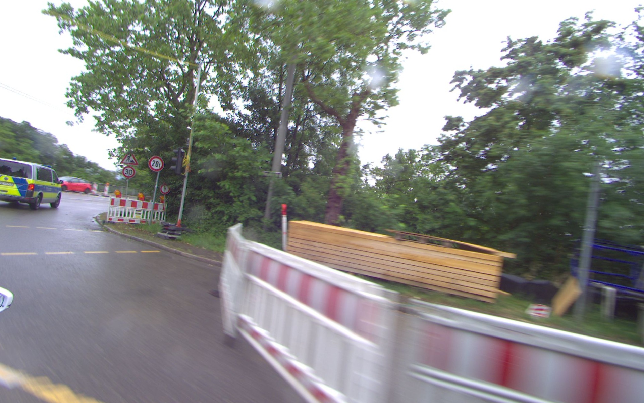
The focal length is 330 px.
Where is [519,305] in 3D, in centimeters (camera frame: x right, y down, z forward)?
(439, 205, 742)

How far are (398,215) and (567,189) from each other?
4.37 m

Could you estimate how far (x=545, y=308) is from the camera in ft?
24.2

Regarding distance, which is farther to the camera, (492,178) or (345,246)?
(492,178)

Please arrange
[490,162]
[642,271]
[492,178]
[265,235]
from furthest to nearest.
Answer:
[490,162] → [265,235] → [492,178] → [642,271]

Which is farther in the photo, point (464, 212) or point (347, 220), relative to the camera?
point (347, 220)

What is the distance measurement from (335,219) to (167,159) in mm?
7193

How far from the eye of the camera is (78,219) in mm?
14667

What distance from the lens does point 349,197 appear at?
446 inches

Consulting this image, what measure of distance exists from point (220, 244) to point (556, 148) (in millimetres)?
9550

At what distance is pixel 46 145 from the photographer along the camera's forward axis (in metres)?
74.3

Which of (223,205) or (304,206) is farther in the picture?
(223,205)

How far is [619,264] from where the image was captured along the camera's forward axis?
790 centimetres

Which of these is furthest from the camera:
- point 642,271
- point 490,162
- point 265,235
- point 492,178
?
point 490,162

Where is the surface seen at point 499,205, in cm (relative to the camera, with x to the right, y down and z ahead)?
(525, -16, 985)

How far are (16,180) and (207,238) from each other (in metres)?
9.23

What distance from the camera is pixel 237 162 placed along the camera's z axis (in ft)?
36.6

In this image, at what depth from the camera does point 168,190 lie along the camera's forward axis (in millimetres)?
14040

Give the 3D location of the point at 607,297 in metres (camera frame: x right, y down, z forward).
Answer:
(5.68, 1.66, 6.62)

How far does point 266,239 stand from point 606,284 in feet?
30.1

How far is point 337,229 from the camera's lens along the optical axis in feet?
28.5

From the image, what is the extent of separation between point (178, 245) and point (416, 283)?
7.13 metres

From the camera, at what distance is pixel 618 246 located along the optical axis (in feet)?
24.9
